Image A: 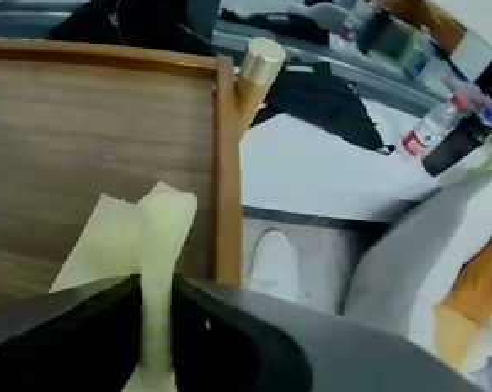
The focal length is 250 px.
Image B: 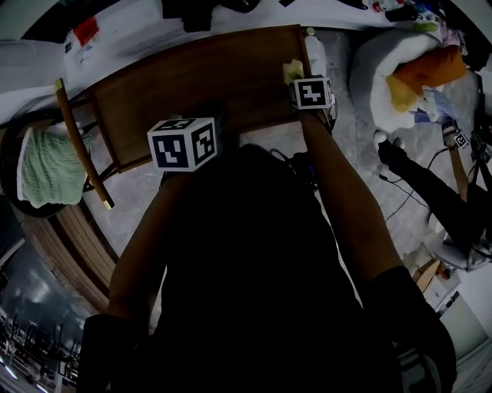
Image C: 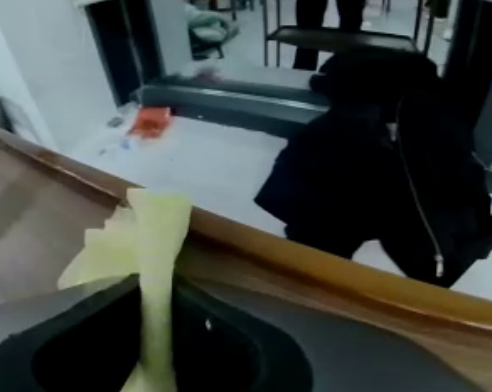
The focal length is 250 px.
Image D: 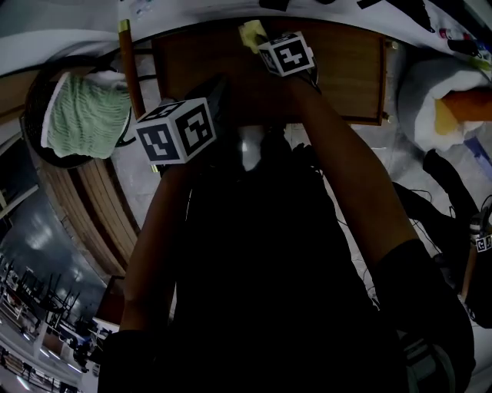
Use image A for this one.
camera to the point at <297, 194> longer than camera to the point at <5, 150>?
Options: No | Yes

Yes

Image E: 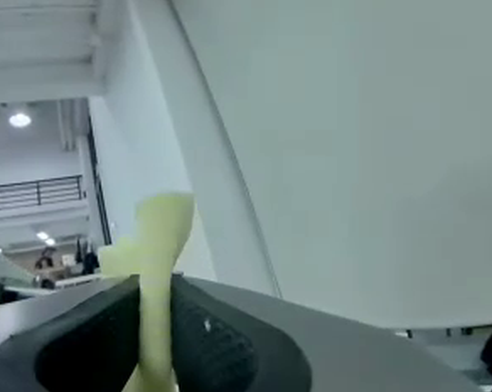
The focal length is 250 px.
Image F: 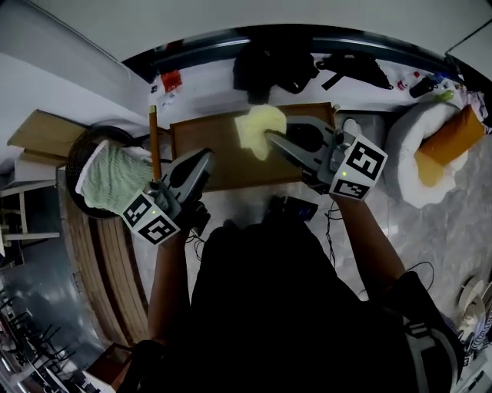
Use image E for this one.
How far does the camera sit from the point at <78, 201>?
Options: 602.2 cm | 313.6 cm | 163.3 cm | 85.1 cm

602.2 cm

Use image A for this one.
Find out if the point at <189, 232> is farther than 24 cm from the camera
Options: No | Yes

No

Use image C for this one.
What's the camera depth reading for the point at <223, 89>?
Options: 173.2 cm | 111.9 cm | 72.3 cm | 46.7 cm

72.3 cm

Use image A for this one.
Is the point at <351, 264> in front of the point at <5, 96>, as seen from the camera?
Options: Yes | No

No

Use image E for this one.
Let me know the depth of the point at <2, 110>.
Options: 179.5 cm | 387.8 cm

387.8 cm

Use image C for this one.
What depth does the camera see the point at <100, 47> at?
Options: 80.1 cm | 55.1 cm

55.1 cm

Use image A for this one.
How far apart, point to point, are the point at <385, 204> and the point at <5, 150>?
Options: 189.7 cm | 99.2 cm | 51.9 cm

99.2 cm

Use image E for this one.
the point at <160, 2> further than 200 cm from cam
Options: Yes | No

No

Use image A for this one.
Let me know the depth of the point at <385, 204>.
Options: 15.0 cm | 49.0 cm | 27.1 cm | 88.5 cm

88.5 cm

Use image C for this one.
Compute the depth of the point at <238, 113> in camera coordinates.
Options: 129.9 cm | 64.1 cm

64.1 cm

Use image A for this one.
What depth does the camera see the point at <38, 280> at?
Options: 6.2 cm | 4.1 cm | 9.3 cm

9.3 cm

